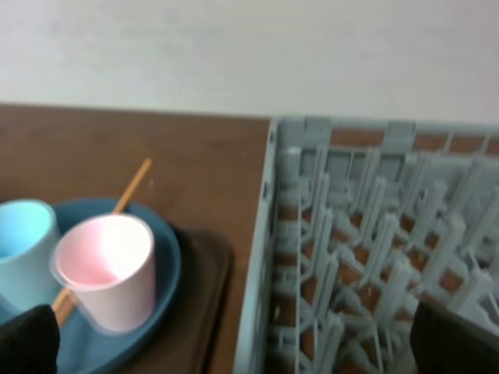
[request] If I flick the light blue cup near (1, 246) sideways toward whichever left-or-right border of the image is closest, does it go right or left?
A) right
B) left
[reply] B)
[request] Suppose the picture is mirrored top-to-bottom. Is the white-pink cup near (103, 257) then to the left or right of the light blue cup near (1, 246)?
A) right
B) left
[reply] A)
